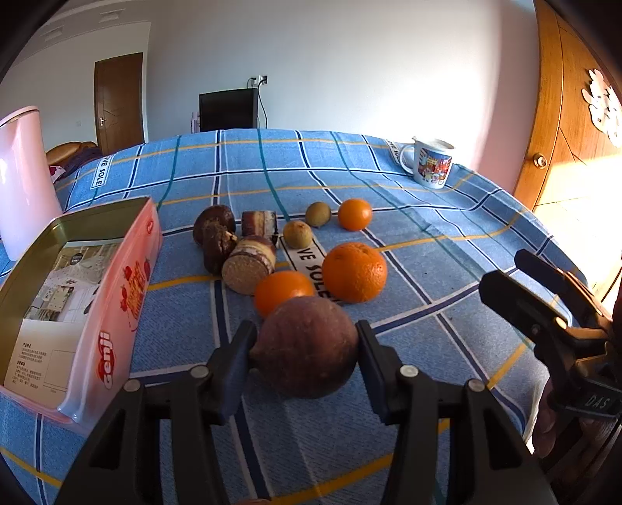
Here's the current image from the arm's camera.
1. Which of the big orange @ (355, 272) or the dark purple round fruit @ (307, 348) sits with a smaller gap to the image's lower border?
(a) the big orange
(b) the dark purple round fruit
b
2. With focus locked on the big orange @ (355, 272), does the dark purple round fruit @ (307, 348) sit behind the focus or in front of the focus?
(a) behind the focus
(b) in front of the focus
b
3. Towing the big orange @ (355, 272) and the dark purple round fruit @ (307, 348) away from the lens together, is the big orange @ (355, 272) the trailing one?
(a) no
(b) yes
a
